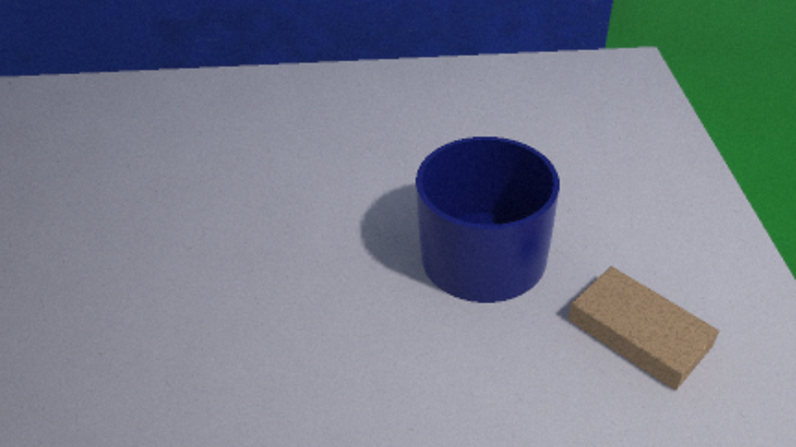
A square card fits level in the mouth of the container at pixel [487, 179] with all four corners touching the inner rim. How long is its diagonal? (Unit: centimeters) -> 9.5 cm
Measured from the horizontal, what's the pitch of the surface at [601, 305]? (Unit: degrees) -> 0 deg
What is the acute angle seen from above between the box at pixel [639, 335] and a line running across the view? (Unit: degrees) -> 46 deg
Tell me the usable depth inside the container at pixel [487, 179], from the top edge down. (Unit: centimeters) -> 7.5 cm
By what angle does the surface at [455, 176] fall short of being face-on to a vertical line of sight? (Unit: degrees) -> 89 deg
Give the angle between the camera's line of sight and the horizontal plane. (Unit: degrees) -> 43 deg
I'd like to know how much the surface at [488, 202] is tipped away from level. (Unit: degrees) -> 88 deg
